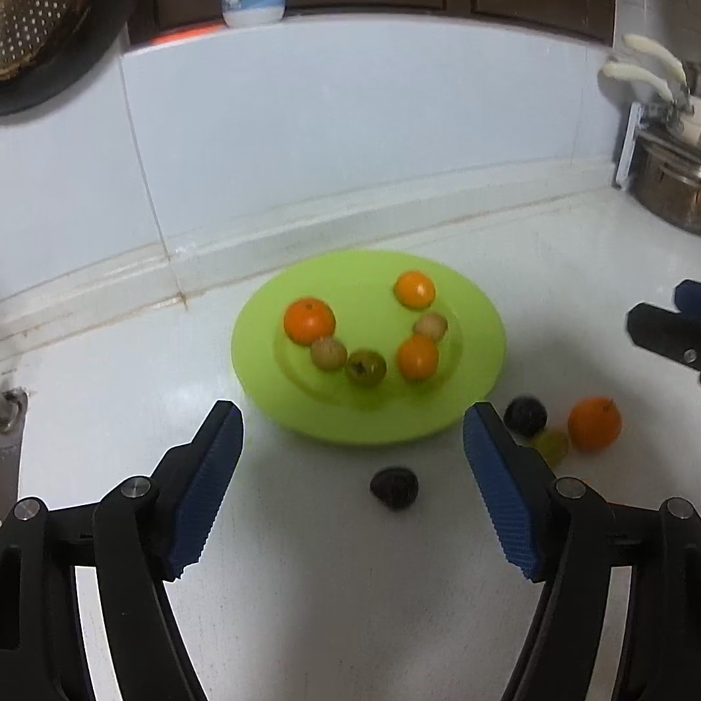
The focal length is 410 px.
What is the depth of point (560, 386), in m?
0.28
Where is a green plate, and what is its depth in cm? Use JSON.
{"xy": [315, 402], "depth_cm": 26.8}
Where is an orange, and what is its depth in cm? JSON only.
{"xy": [593, 423], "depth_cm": 22.0}
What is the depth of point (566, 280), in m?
0.38
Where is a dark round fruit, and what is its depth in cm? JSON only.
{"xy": [396, 485], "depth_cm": 20.9}
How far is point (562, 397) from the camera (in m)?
0.27
